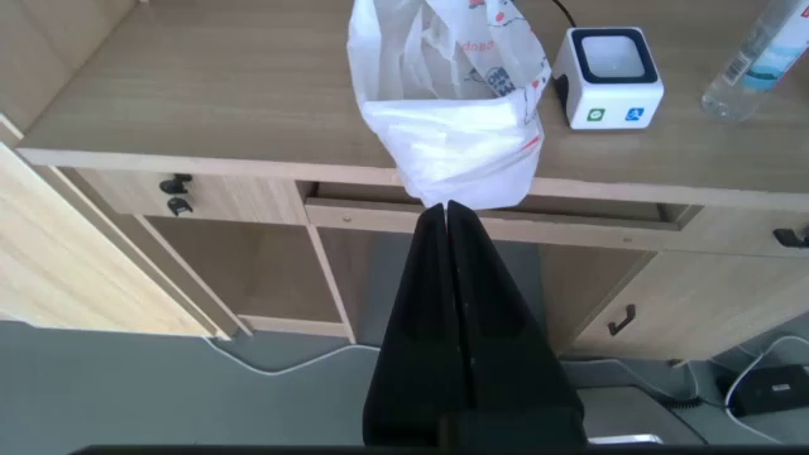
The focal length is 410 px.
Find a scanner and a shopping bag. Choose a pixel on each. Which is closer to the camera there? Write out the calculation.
Scanner: at (611, 76), depth ≈ 43.8 cm
Shopping bag: at (449, 139), depth ≈ 36.3 cm
Compare the depths: 36.3 < 43.8
Closer to the camera: shopping bag
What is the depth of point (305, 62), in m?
0.536
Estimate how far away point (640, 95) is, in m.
0.435
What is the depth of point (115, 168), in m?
0.468
